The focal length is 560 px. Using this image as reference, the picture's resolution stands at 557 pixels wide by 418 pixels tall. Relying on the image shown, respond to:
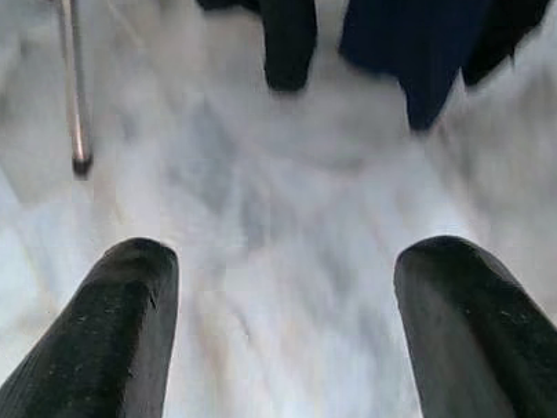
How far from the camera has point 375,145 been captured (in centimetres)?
79.3

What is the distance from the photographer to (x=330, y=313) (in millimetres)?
688

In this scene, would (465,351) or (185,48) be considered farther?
(185,48)

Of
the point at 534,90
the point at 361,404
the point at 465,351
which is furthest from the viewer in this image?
the point at 534,90

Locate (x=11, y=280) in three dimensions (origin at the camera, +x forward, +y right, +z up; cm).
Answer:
(69.7, -34.4, -9.2)

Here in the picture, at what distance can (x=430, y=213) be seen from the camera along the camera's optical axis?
2.429 ft

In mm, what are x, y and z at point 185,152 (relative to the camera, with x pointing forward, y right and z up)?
(790, -133, 80)

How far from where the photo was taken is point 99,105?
0.821m

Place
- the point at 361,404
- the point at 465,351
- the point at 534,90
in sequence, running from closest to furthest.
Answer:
the point at 465,351 → the point at 361,404 → the point at 534,90

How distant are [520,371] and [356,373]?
62.0cm

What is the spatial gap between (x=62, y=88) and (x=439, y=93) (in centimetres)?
54.1

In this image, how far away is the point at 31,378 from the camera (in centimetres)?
6.0

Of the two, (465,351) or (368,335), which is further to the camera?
(368,335)

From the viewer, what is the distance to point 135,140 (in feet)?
2.615

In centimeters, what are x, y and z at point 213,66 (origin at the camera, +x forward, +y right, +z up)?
(84.2, -10.0, 21.4)

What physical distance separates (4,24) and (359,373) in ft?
2.514

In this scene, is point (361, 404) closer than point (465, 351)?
No

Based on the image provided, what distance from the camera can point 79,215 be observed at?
733 mm

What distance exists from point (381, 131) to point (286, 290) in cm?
27.0

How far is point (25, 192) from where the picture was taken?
0.749m

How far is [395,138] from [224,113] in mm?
247

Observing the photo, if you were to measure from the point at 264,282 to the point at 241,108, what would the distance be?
0.267 m

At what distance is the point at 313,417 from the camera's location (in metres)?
0.633
